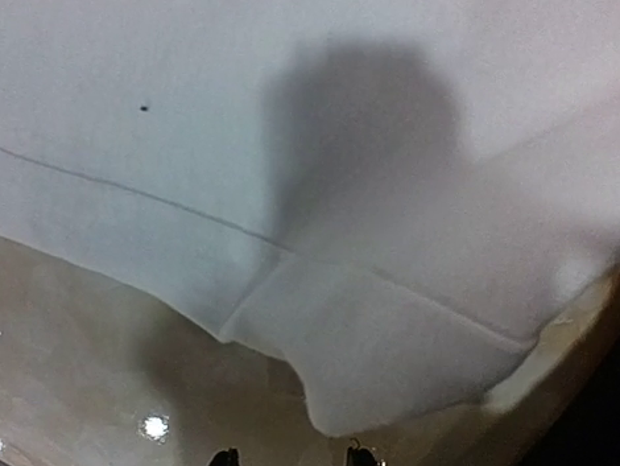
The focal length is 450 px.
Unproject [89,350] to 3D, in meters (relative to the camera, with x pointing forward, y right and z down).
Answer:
(0.111, -0.061, 0.032)

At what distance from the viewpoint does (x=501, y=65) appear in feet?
0.257

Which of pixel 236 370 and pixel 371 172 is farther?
pixel 236 370

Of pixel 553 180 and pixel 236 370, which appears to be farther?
pixel 236 370

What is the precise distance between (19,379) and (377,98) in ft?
0.443

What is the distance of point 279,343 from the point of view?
104 millimetres

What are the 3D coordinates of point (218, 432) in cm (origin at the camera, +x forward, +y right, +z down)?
(11.8, -2.6, 5.7)

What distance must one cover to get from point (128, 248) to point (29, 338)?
0.167 feet

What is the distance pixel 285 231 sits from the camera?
0.094 meters

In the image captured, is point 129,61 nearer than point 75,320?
Yes

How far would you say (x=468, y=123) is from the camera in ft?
0.273

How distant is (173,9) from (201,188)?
0.037m

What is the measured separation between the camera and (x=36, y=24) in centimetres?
7.9

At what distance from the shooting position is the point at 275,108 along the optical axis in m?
0.085

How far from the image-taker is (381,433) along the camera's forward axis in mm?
114

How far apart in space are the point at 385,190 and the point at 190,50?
4.8 centimetres

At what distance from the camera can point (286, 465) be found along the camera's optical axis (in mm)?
121

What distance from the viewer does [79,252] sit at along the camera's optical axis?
100mm

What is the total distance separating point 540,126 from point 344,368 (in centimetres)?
7.0

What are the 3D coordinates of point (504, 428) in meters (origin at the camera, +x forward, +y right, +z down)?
(0.111, 0.056, 0.055)

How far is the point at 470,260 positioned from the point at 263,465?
0.085 meters
